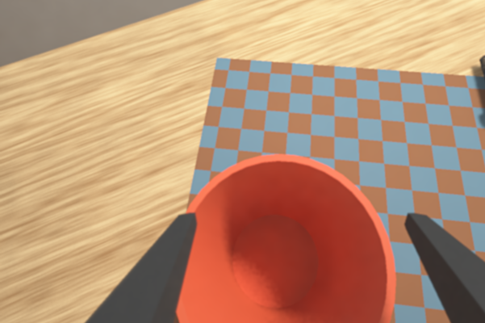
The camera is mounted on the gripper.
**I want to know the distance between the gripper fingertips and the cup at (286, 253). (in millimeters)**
89

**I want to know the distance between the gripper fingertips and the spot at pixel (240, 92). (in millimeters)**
146

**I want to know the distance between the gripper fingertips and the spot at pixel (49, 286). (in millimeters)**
173

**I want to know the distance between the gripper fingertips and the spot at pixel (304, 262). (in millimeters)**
91

